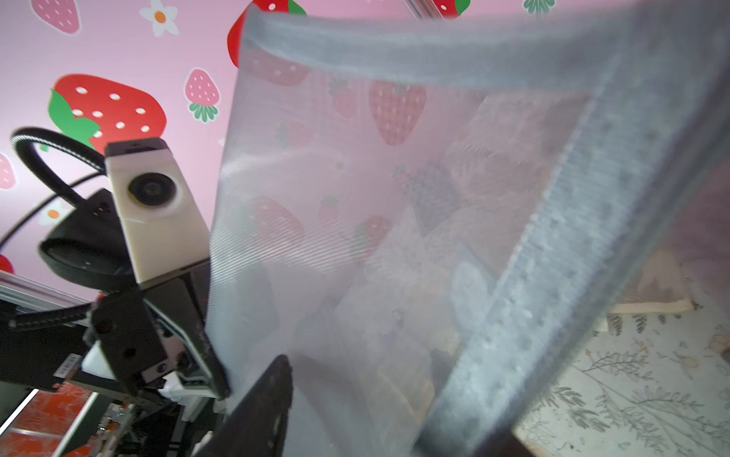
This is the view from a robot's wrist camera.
the surface at (x=633, y=334) camera distance:
27.4 centimeters
estimated 3D distance, the surface at (x=644, y=279) to the surface at (x=548, y=441):
20.0 centimeters
the surface at (x=168, y=327) depth from viewpoint:
14.3 centimeters
the surface at (x=76, y=39) farther than the surface at (x=644, y=279) by:
18.7 centimeters
the surface at (x=548, y=441) depth:
28.1 centimeters
measured depth of the surface at (x=259, y=393):
7.3 centimeters
